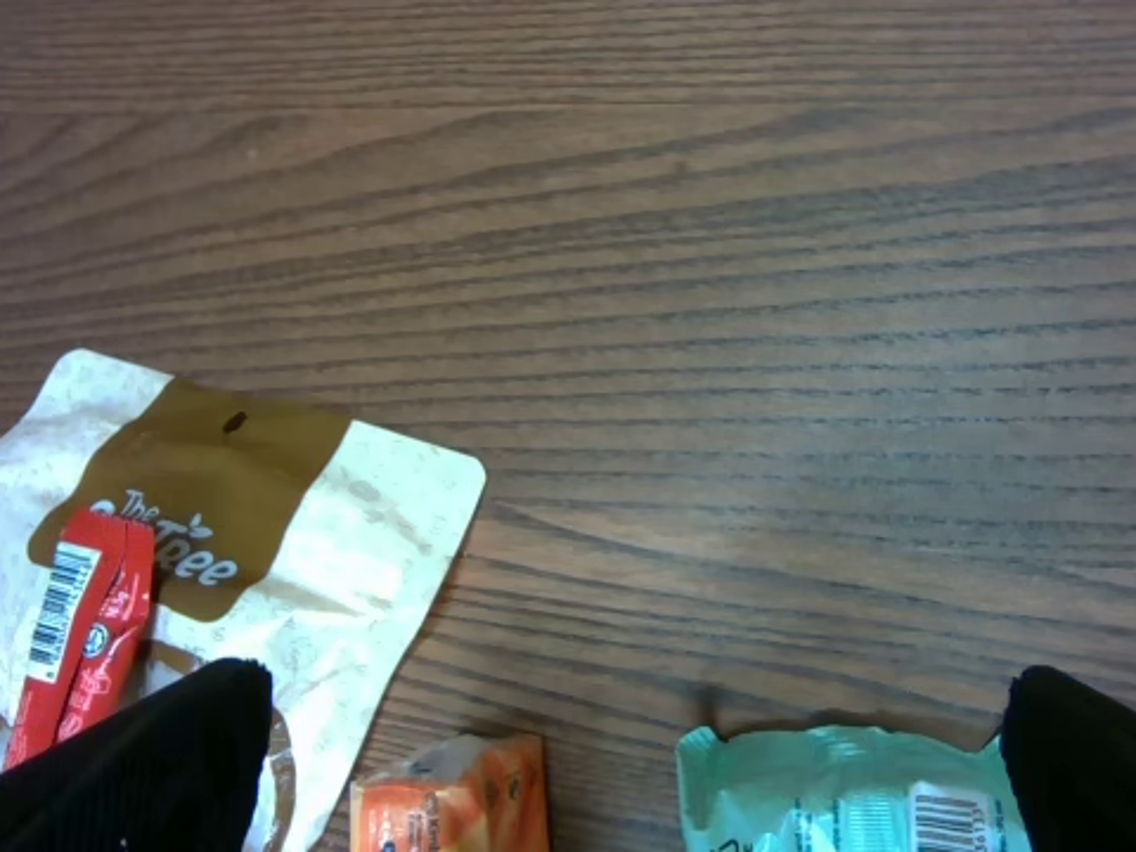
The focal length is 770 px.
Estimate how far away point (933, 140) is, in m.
0.205
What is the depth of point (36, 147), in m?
0.275
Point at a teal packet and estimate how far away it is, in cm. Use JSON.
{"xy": [834, 789], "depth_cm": 16.4}
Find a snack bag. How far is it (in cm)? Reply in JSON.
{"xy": [462, 803], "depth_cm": 15.0}
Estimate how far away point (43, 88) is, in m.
0.280
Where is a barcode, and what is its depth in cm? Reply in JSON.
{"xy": [76, 559], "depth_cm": 19.4}
